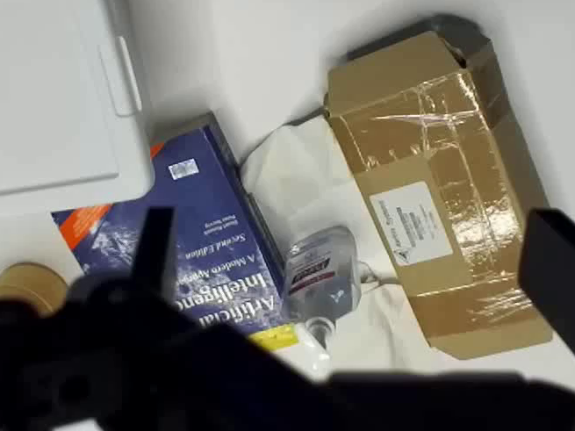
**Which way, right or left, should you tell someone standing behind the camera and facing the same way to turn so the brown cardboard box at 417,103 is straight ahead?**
right

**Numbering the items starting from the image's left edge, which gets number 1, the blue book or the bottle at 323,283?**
the blue book

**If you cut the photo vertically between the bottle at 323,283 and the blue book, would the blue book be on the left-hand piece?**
yes

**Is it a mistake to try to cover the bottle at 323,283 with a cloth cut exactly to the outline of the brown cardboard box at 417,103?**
no

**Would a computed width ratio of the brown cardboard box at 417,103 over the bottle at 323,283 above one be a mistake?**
no

